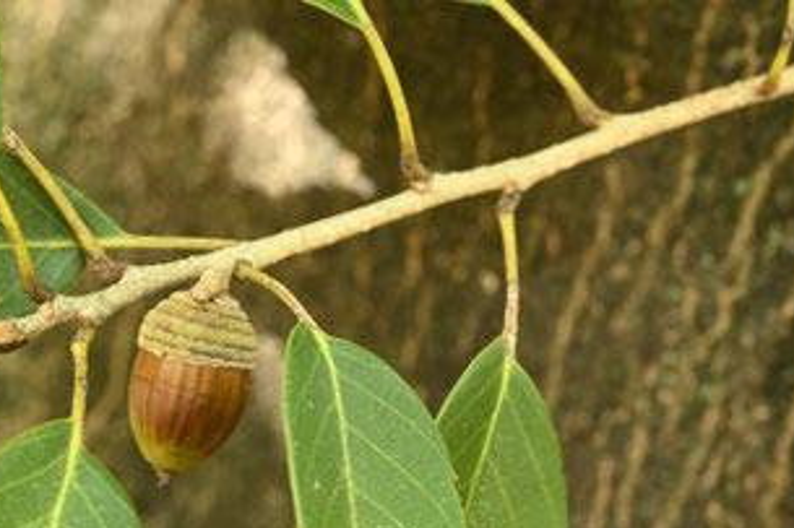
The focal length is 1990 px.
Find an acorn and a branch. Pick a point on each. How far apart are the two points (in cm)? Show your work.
Acorn: pixel (188, 378), depth: about 23.7 cm
Branch: pixel (397, 211), depth: about 25.1 cm
Gap across the image: about 3.4 cm
Depth gap = 25.1 - 23.7 = 1.4 cm
Straight-line distance = sqrt(gap across the image^2 + depth gap^2) = sqrt(3.4^2 + 1.4^2) = 3.7 cm
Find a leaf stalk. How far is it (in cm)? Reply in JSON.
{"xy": [511, 266], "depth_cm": 25.2}
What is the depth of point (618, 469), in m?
0.32
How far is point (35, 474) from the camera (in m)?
0.23
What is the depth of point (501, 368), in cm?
25.5
